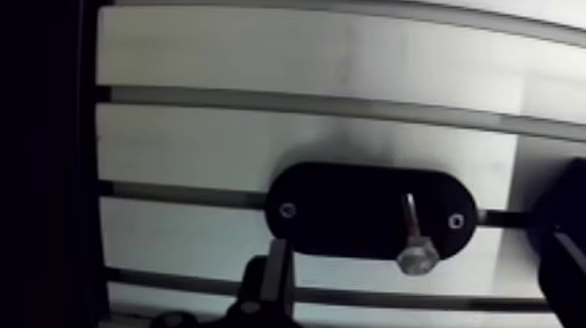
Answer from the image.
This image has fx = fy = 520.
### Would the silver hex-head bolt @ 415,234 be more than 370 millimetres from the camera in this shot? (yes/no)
no

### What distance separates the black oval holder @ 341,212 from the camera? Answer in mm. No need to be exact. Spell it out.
two hundred thirty-six millimetres

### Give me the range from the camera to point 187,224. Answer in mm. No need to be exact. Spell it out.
two hundred sixty-one millimetres

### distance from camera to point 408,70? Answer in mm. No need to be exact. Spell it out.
two hundred thirty-seven millimetres

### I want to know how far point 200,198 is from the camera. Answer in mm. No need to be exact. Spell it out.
two hundred sixty-three millimetres

